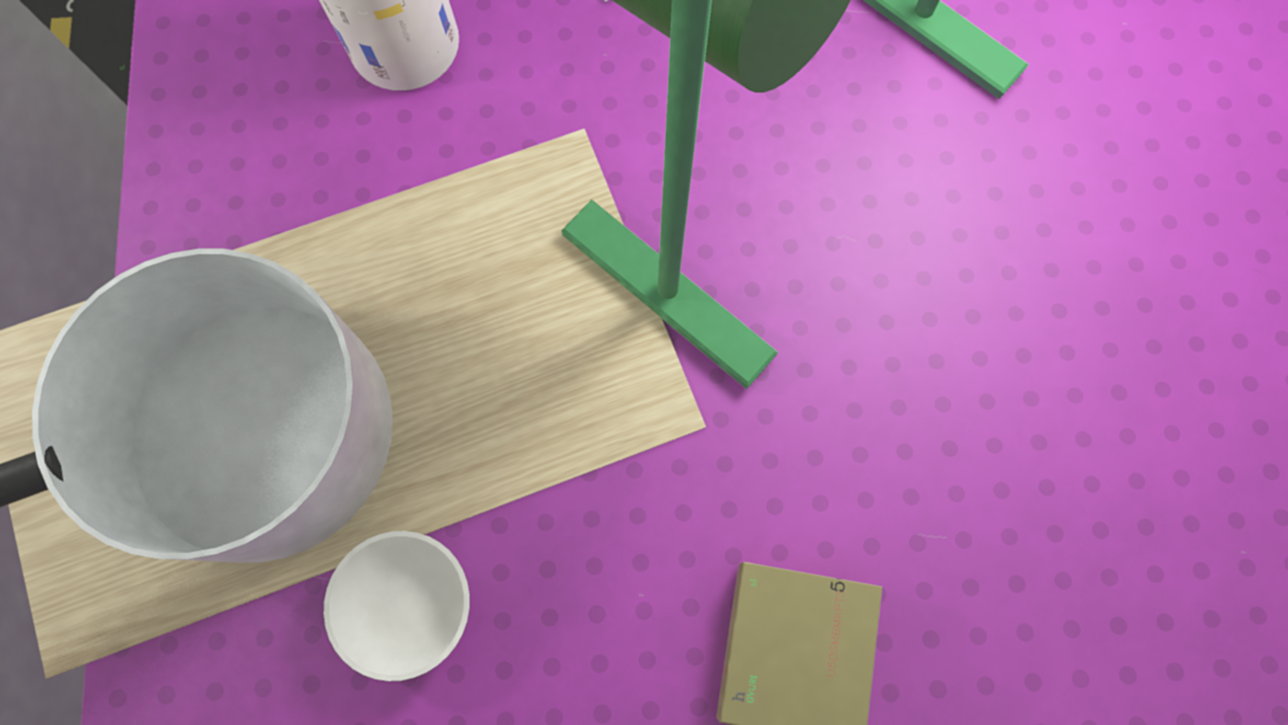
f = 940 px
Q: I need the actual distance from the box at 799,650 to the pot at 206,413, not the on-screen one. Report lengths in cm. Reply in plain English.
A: Roughly 39.2 centimetres.
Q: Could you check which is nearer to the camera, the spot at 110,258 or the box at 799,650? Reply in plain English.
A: Pretty sure it's the box at 799,650.
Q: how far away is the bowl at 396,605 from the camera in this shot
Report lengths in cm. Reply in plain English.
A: 56.6 centimetres, roughly.
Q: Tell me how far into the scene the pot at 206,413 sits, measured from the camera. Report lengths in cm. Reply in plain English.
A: The camera is 59.5 centimetres from the pot at 206,413.
